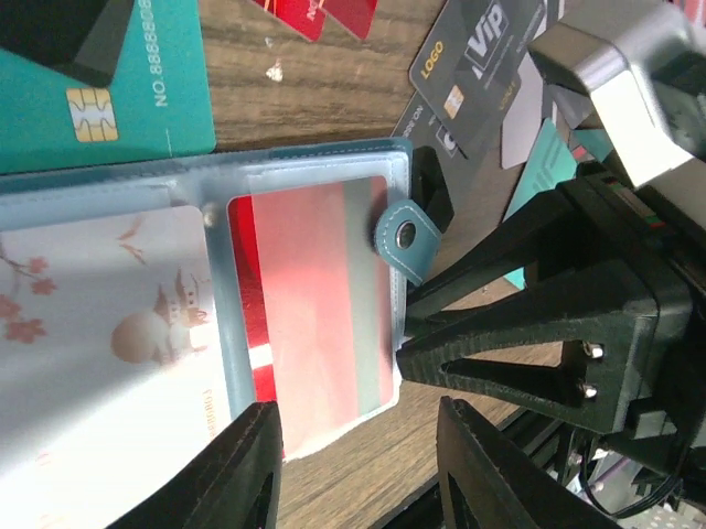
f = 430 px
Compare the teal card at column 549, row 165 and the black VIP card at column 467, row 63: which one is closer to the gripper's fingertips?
The black VIP card.

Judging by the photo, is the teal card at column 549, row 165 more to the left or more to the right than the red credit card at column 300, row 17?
Right.

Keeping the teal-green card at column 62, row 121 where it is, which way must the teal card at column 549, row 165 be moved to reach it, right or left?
Left.

